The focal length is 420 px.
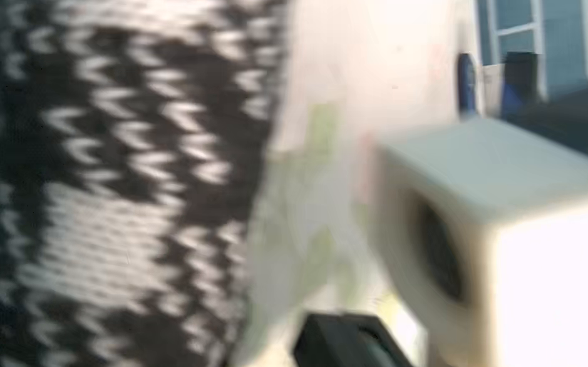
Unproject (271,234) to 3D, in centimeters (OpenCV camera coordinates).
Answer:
(-1.3, 2.3, 21.1)

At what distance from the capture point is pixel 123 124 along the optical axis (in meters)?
0.062

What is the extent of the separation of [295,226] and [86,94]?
0.175 metres

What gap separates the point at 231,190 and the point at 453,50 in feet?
1.473

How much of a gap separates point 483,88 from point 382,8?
213 millimetres

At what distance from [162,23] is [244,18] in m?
0.015

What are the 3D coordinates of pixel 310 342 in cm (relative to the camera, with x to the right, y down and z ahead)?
(0.3, 4.3, 13.2)

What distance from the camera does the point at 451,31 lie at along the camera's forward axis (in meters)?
0.471

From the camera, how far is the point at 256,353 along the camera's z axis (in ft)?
0.655

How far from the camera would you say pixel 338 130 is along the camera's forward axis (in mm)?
269

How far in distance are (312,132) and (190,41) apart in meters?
0.181

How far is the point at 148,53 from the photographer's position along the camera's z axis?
0.198ft

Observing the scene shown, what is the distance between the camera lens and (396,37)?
35.0cm

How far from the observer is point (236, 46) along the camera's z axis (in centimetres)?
7.0

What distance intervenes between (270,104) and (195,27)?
0.071 feet

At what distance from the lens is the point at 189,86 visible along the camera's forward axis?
0.065m

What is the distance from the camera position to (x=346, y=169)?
0.912ft

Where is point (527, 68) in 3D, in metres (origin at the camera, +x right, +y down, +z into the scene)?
(0.208, -0.104, 0.473)
